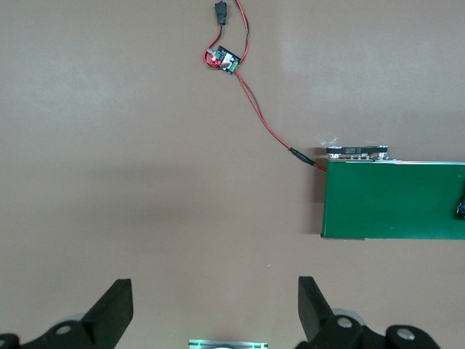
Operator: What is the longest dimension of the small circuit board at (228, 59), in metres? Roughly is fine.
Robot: 0.05 m
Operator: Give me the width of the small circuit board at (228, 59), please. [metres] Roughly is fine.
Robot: 0.03 m
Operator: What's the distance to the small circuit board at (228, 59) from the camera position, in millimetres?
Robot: 538 mm
